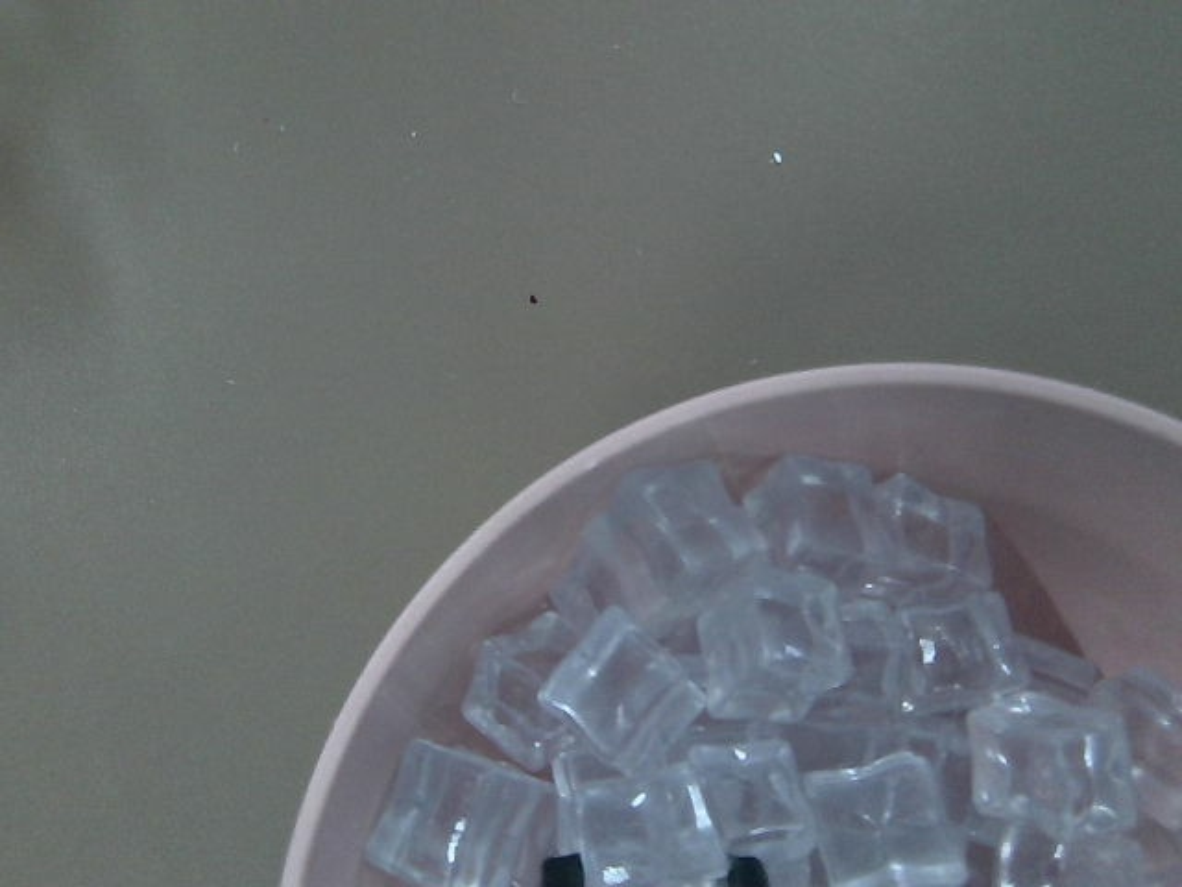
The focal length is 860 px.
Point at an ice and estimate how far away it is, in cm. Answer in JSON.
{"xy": [1048, 756], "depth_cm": 16.8}
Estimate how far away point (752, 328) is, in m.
0.243
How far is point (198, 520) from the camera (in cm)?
24.9
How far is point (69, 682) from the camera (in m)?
0.245
